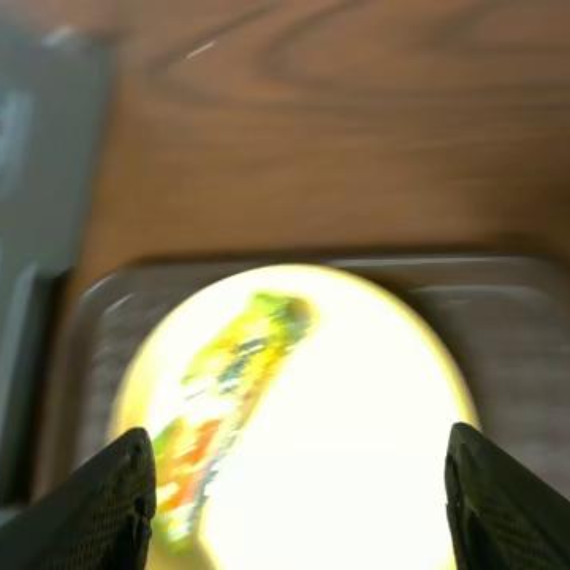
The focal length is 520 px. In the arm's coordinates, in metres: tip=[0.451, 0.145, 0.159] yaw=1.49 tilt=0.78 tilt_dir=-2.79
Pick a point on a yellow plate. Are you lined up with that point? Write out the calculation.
Yellow plate: pixel (328, 488)
Going straight down, the gripper lands at: (419, 442)
Error right in the image ≈ -0.045 m
Error up in the image ≈ -0.023 m
Image right, in the arm's axes = (cos(yaw), sin(yaw)) = (cos(1.49), sin(1.49)) = (0.081, 0.997)
Image up, in the arm's axes = (-sin(yaw), cos(yaw)) = (-0.997, 0.081)
Move = error right × image right + error up × image up = -0.045 × (0.081, 0.997) + (-0.023) × (-0.997, 0.081) = (0.019, -0.047) m
Goal = tip + move = (0.451, 0.145) + (0.019, -0.047) = (0.470, 0.098) m
Length of the move = √(0.019² + (-0.047)²) = 0.051 m
Lined up (within 0.02 m)? 0.051 ≥ 0.02, so no
